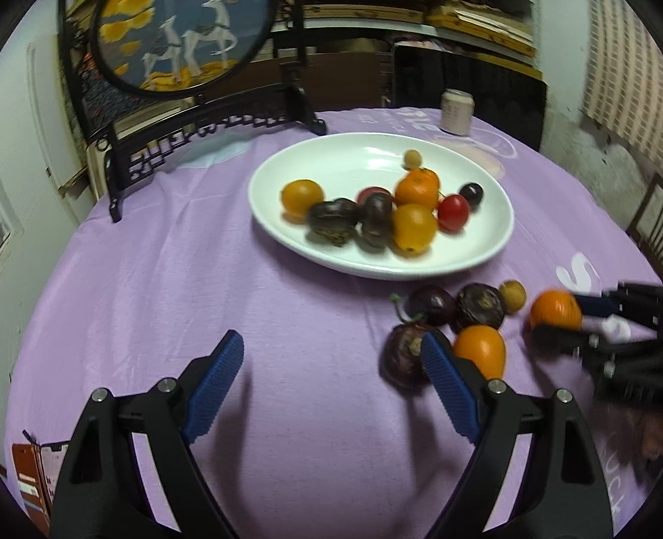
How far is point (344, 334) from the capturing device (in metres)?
0.162

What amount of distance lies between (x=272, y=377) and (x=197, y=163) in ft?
1.277

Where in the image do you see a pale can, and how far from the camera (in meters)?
(457, 113), 0.395 meters

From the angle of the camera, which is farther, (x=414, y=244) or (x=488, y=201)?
(x=488, y=201)

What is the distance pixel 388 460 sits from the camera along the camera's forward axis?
0.355ft

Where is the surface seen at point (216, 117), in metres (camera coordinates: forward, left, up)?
(0.356, 0.194, 0.254)

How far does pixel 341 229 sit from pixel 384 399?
0.119 meters

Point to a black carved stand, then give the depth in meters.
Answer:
(235, 108), 0.364 meters

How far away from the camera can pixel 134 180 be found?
32.9 cm

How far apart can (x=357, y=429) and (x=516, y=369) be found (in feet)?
0.364

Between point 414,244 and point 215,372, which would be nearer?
point 215,372

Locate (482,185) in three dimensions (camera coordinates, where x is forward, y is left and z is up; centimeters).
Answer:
(24.6, -16.8, 9.2)

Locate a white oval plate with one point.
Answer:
(374, 157)

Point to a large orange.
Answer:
(555,309)

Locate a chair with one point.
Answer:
(653, 221)

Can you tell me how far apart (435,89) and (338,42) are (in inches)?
18.92

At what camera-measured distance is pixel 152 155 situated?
327 mm

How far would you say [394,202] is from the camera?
0.708 feet

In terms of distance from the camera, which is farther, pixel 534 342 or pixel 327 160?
pixel 327 160

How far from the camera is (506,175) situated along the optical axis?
30.6 cm

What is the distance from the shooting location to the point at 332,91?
927mm

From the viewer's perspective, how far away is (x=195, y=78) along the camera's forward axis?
0.285 m
